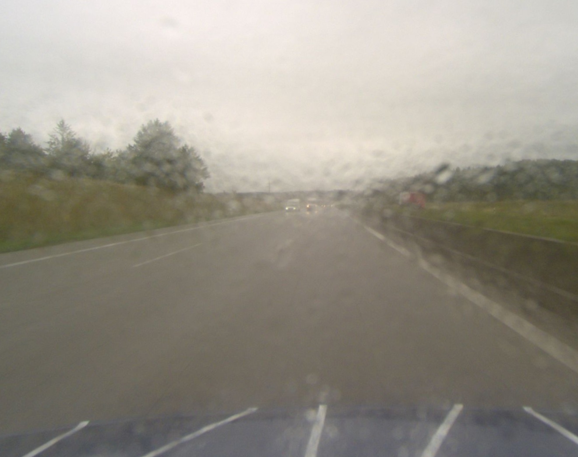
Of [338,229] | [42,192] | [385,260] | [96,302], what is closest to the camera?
[96,302]

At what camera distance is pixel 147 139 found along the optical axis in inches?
2050

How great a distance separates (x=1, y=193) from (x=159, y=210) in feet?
51.7

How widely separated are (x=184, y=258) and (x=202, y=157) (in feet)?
180

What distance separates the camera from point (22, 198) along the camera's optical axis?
83.4ft

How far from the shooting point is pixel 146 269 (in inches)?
432

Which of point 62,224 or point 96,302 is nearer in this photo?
point 96,302

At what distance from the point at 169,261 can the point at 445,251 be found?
7.88 meters

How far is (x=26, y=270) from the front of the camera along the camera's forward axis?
11.7 meters

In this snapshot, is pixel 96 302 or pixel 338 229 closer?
pixel 96 302

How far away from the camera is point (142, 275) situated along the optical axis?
1006cm

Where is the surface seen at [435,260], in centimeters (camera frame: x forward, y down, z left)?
(1029, 84, -391)

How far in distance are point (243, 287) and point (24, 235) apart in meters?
18.3

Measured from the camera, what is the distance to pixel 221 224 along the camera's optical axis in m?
31.7

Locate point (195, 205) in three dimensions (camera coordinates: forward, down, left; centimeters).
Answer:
(5164, -305, 1147)

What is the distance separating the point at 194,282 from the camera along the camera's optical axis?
29.2 feet

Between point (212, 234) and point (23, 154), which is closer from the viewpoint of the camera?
point (212, 234)

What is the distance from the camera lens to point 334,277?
867 cm

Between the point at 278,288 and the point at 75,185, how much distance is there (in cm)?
3410

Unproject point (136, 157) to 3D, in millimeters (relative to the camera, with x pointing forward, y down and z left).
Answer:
(51874, -9114, 18988)

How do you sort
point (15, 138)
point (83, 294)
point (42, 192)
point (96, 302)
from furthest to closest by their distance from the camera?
1. point (15, 138)
2. point (42, 192)
3. point (83, 294)
4. point (96, 302)

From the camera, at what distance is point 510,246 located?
6.42 metres

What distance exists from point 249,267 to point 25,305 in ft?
15.6
